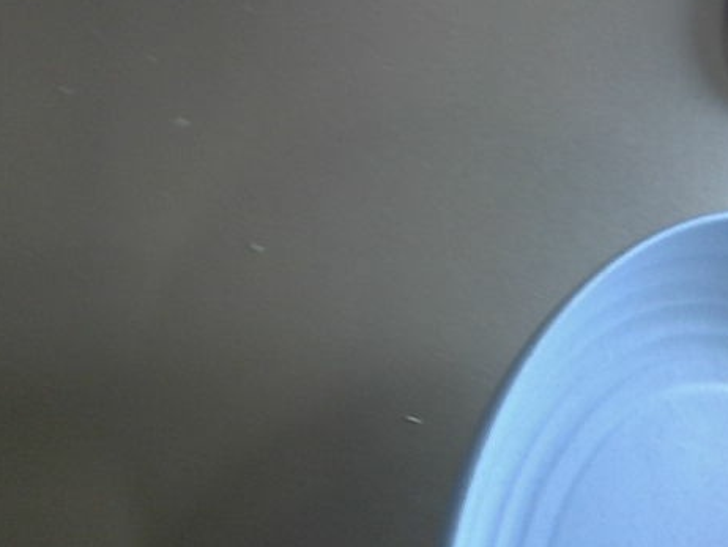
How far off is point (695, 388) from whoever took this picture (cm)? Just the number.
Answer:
20.0
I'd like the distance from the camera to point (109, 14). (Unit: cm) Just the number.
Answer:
22.7
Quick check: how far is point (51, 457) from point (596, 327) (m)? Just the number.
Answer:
0.152
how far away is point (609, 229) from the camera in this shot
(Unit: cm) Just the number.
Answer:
28.8
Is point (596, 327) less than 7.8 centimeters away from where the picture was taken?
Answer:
no
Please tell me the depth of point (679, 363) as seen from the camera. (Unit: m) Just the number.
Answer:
0.197
